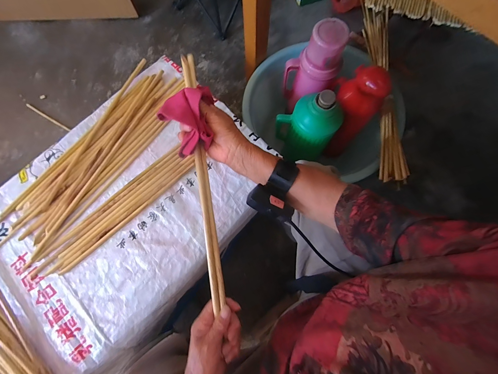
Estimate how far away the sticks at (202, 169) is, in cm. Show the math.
Edge pixels: (187, 55), (219, 311)
Actual span ≈ 40.3 cm
Span in pixels = √((219 - 187)² + (311 - 55)²) = 258 px
Focal length ≈ 230 px
Depth = focal length × actual span / span in pixels = 230 × 40.3 / 258 = 35.9 cm
